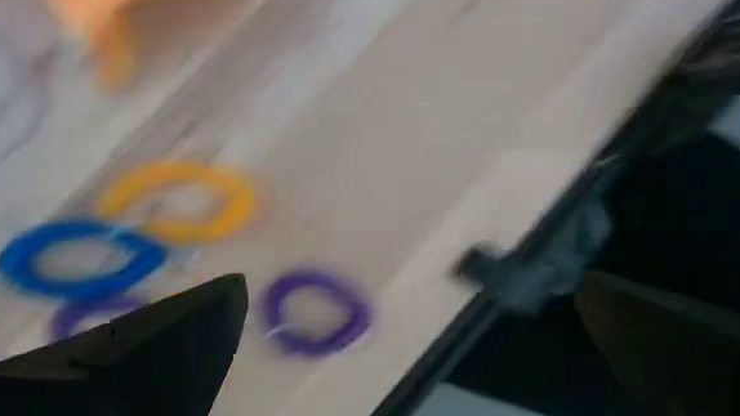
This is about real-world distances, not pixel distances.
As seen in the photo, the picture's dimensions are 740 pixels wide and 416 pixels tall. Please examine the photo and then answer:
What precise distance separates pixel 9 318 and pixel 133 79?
4.18 inches

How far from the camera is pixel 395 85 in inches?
8.97

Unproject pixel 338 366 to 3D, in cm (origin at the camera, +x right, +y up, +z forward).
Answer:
(-1.7, -8.5, 22.2)

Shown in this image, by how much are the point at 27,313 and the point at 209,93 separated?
0.378 feet

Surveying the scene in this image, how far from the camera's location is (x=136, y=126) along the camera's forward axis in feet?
0.569

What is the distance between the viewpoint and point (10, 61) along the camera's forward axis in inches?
6.01

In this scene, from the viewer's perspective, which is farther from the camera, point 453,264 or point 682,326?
point 453,264

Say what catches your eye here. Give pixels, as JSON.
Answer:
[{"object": "blue ring", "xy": [80, 256]}, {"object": "purple ring", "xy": [316, 311]}, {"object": "yellow ring", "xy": [183, 198]}]

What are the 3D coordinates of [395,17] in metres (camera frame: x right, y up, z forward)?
(0.013, 0.102, 0.225)

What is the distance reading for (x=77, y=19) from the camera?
0.160m

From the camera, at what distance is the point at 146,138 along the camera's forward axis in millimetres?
175

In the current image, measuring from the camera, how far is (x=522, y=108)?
0.268 m

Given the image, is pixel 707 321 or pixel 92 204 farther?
pixel 92 204

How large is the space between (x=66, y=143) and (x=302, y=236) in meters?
0.106

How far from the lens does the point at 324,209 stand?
21.3 cm

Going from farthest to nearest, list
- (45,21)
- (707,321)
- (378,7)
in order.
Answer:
(378,7), (45,21), (707,321)

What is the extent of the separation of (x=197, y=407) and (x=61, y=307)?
136 millimetres

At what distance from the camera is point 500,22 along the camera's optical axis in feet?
0.839
